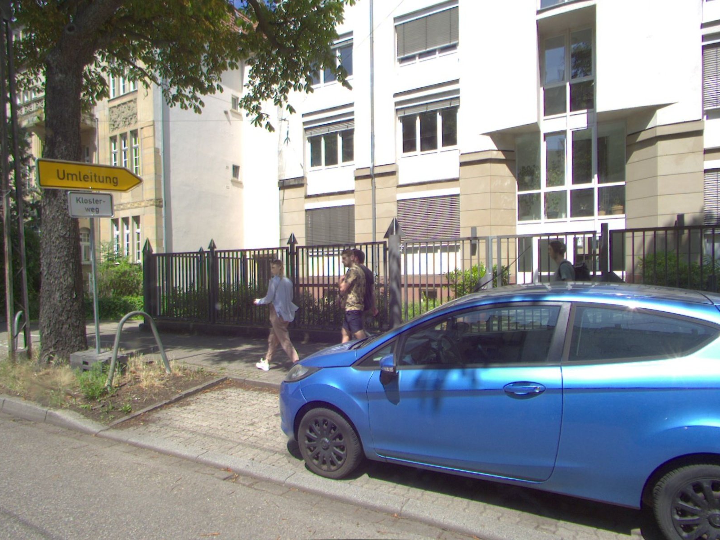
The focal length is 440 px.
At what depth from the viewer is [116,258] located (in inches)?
827

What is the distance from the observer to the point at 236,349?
855cm

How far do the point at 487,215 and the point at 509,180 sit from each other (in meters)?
1.24

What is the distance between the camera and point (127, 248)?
72.4 feet

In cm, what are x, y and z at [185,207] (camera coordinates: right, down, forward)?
(-883, -302, 2223)

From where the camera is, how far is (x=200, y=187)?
23.1 metres

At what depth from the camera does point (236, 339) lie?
10.0 metres

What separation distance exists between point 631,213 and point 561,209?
7.66 ft

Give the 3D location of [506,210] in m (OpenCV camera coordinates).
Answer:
(4.43, -1.74, 13.52)

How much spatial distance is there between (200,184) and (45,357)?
17884 millimetres

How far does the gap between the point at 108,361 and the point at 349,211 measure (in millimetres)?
10862

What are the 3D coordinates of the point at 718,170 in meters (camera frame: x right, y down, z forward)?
(8.76, -2.33, 10.95)

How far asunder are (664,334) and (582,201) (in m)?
14.1

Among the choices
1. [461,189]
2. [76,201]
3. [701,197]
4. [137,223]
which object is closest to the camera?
[76,201]

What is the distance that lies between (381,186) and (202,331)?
7600mm

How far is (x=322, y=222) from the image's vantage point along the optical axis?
53.9 ft

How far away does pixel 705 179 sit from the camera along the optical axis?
11.1 metres

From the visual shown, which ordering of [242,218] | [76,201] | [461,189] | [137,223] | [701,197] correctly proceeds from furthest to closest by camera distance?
1. [242,218]
2. [137,223]
3. [461,189]
4. [701,197]
5. [76,201]

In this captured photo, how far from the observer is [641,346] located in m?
3.59

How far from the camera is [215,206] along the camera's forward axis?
24.0 m

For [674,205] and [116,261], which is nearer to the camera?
[674,205]

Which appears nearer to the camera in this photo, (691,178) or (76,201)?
(76,201)

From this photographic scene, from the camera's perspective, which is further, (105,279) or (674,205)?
(105,279)
